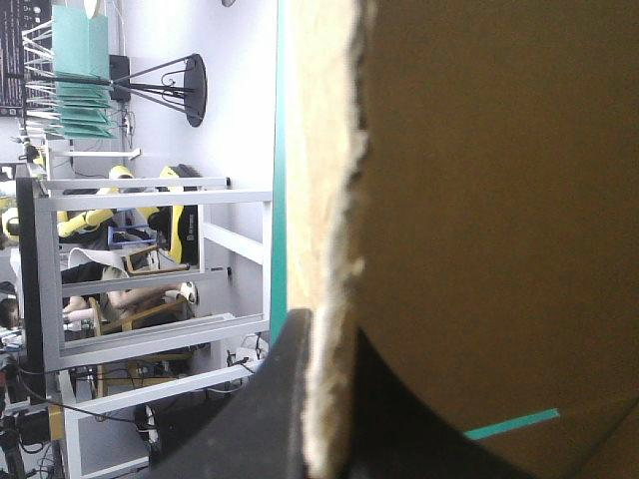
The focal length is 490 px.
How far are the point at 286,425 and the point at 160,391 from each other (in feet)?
6.326

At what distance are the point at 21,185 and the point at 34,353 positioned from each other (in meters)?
0.519

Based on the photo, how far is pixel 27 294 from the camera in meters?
1.514

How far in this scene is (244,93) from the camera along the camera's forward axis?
264.5cm

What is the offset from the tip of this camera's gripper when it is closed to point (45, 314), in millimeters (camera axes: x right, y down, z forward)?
(-837, 279, 1426)

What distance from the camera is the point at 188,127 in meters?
3.378

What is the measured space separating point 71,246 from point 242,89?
69.77 inches

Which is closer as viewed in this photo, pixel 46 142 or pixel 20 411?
pixel 20 411

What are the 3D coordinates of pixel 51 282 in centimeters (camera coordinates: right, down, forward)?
(-82.7, 21.4, 156.4)

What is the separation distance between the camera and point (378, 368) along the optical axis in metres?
0.087

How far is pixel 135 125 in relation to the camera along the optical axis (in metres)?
4.453

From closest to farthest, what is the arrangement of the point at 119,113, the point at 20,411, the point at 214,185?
1. the point at 20,411
2. the point at 214,185
3. the point at 119,113

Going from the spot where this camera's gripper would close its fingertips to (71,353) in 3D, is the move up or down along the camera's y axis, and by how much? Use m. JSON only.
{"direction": "down", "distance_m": 0.433}

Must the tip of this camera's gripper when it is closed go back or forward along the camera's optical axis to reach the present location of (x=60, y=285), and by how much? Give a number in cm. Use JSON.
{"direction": "forward", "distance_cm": 149.7}

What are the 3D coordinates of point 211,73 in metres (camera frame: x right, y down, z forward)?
(-0.629, -0.858, 2.997)

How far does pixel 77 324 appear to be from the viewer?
9.541 ft

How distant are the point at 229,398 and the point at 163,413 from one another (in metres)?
0.273

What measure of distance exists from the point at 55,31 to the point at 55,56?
147mm

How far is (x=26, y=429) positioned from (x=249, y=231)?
1257mm

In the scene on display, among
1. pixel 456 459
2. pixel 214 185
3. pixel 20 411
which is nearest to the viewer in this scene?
pixel 456 459

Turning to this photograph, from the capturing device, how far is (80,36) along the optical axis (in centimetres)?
310.4

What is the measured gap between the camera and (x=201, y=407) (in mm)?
2023

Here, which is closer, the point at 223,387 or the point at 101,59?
the point at 223,387

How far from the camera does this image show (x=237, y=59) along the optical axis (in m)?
2.701

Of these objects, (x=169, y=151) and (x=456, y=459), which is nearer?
(x=456, y=459)

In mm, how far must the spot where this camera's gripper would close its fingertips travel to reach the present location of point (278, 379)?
37

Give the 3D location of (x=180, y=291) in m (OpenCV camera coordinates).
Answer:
(-0.902, 0.516, 3.308)
